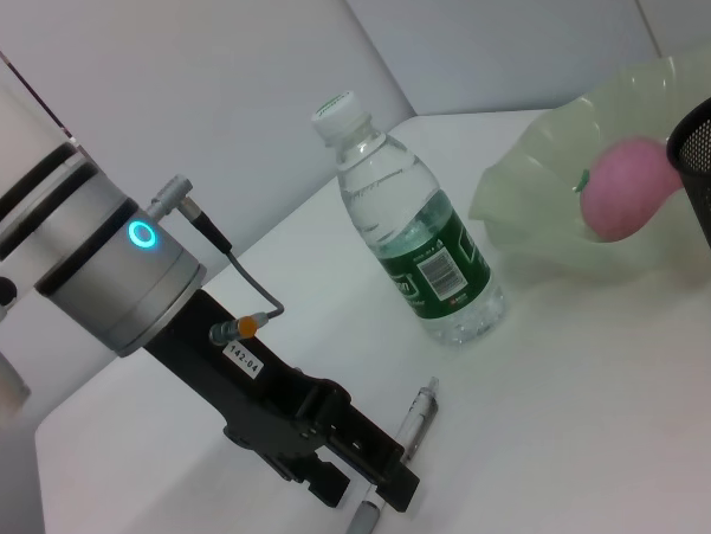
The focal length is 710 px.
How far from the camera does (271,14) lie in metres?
0.861

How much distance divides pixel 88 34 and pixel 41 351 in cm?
35.1

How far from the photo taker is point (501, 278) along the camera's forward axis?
51.1cm

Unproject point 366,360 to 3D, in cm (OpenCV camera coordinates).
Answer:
(0.8, 6.9, 52.7)

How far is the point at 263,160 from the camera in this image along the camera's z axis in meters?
0.898

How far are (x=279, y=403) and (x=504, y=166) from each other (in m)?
0.276

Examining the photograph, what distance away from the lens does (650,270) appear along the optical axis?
426 millimetres

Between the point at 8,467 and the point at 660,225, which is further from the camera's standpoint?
the point at 8,467

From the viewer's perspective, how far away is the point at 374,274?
2.085 ft

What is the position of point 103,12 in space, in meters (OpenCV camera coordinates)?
(-0.273, -0.276, 0.790)

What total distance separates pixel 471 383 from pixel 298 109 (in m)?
0.554

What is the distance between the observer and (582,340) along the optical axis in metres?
0.411

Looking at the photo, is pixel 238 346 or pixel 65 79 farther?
pixel 65 79

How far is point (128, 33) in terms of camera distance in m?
0.805

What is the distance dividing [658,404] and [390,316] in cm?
24.5

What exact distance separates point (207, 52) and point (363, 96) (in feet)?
0.669

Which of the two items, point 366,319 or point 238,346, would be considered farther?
point 366,319

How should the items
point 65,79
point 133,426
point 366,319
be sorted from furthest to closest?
point 65,79, point 133,426, point 366,319

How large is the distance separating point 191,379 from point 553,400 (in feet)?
0.626

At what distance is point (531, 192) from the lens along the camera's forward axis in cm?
51.9

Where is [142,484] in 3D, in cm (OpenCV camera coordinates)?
(-16.7, 17.1, 57.1)

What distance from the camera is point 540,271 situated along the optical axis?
1.611 ft

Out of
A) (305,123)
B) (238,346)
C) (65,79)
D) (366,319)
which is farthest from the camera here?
(305,123)
